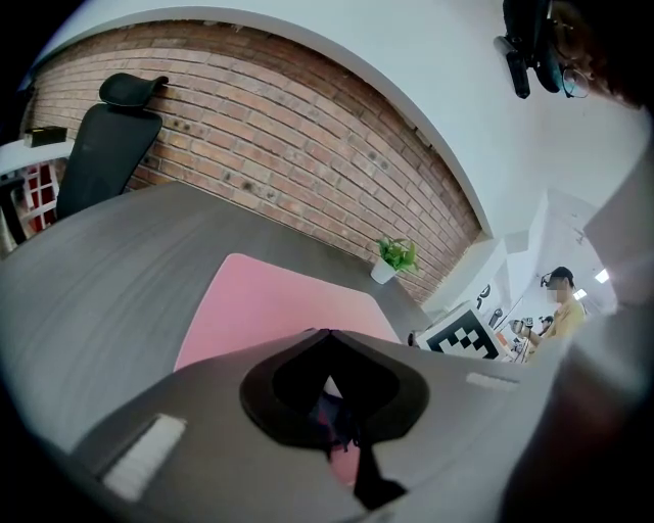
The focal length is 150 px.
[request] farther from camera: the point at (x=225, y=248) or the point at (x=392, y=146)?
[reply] That would be the point at (x=392, y=146).
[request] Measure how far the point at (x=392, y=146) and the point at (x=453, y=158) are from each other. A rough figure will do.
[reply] Looks like 29 cm.
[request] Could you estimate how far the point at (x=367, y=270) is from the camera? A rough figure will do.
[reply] Its depth is about 72 cm.
